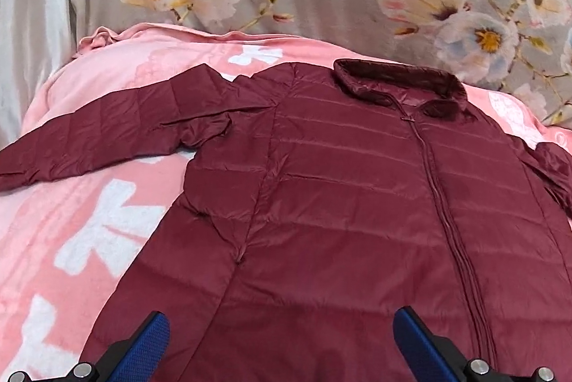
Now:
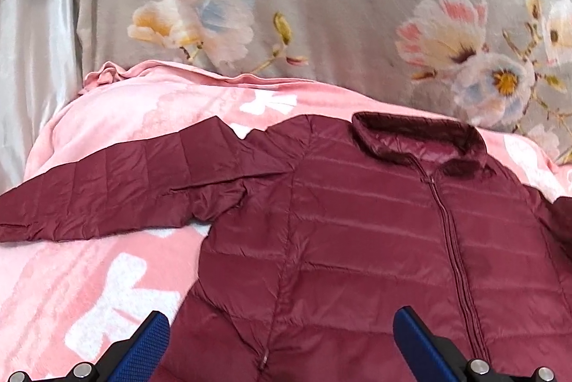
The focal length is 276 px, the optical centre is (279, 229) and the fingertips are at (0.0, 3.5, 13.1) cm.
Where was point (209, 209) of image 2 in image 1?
[196, 136]
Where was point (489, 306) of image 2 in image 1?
[470, 223]
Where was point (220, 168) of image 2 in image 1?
[207, 104]
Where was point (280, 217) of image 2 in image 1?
[262, 140]
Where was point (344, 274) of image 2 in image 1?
[321, 182]
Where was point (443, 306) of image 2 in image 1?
[421, 216]
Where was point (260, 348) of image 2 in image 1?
[238, 243]
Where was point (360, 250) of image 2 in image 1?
[337, 165]
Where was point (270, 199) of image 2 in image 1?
[253, 127]
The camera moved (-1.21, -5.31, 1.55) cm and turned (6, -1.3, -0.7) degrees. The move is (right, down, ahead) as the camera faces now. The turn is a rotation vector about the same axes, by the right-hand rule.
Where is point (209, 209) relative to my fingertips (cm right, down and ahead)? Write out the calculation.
Same point in image 1: (196, 136)
Lens distortion: too large to triangulate
Estimated depth ≈ 28.5 cm
Right of the camera ≈ -7.4 cm
Down from the camera ≈ -2.1 cm
From the fingertips = (right, down, depth) - fingertips = (-7.4, -2.1, 28.5) - (0.0, 3.5, 13.1) = (-7.4, -5.6, 15.4) cm
If I closed now, would that point be between the fingertips? no
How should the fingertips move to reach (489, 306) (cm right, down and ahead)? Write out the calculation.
Same point in image 1: (470, 223)
Lens distortion: too large to triangulate
Estimated depth ≈ 19.4 cm
Right of the camera ≈ 19.7 cm
Down from the camera ≈ 7.2 cm
From the fingertips = (right, down, depth) - fingertips = (19.7, 7.2, 19.4) - (0.0, 3.5, 13.1) = (19.7, 3.7, 6.3) cm
If I closed now, would that point be between the fingertips? no
